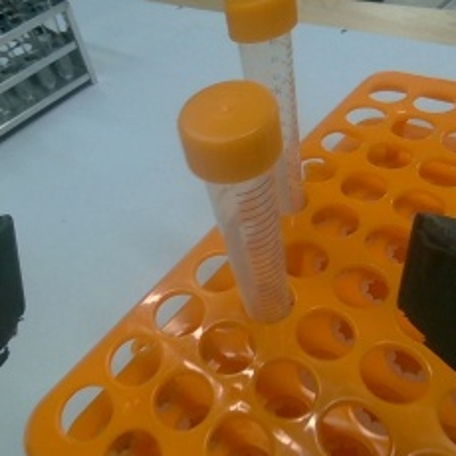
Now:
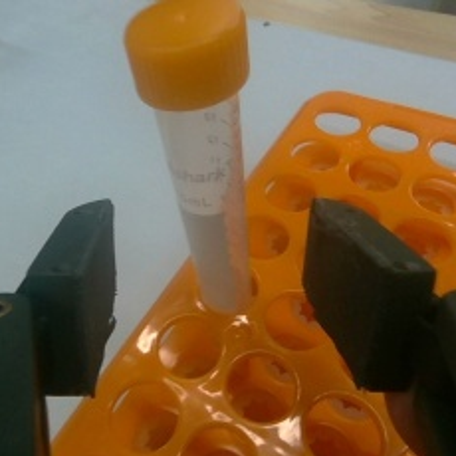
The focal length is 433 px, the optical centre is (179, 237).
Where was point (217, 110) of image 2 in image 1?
[275, 45]
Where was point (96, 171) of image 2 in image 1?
hidden
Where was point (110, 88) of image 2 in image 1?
[203, 85]
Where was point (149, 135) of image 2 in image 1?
hidden
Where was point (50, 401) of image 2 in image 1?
hidden
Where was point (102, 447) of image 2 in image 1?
[188, 290]
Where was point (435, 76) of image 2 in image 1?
out of view
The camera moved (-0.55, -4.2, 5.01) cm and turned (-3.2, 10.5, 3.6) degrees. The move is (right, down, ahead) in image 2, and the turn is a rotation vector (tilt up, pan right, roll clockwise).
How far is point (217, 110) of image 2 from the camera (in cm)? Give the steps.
Match in image 1: (275, 45)
Lens distortion: small
Without the rotation = (275, 45) rotated by (3.2, -10.5, -3.6) degrees = (183, 16)
Parallax in y = 16 − 110 = -94 px
Pixels from centre = 16 − 237 = -221 px
Depth = (focal length × move down − pixels from centre × move ahead) ÷ parallax = (433 × (-4.2) − (-221) × 5.01) ÷ (-94) = (-1818.6 − (-1107.21)) ÷ (-94) = -711.39 ÷ (-94) = 7.6 cm
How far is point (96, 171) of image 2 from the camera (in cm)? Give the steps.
Match in image 1: hidden, so can't triangulate
Estimated depth ≈ 24.5 cm
